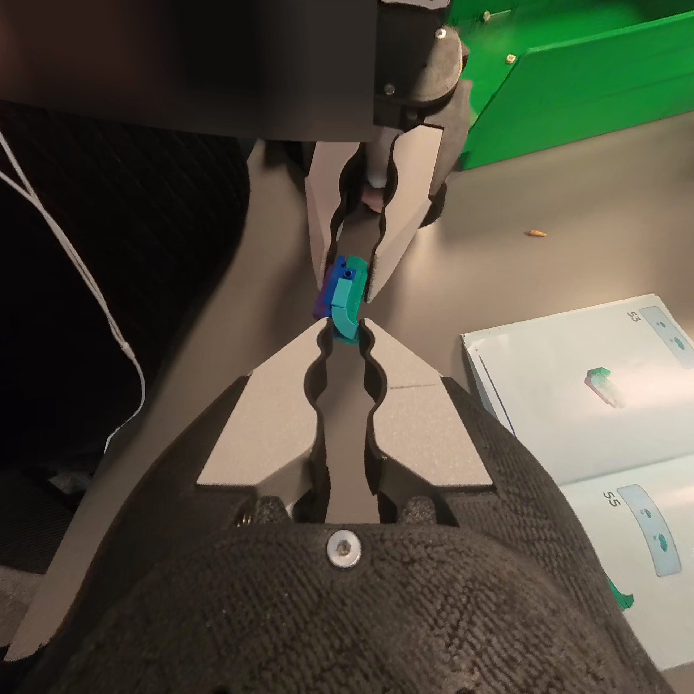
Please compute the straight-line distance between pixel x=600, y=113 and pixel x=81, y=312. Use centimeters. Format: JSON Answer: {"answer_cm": 42.7}
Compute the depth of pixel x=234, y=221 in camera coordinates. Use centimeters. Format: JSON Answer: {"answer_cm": 25.4}
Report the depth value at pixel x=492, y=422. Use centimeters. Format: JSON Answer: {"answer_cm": 7.9}
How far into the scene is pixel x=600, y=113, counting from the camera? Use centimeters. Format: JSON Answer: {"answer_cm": 25.5}
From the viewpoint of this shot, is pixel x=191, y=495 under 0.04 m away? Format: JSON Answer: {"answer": false}
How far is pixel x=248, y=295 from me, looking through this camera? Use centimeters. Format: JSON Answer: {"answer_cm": 25.7}
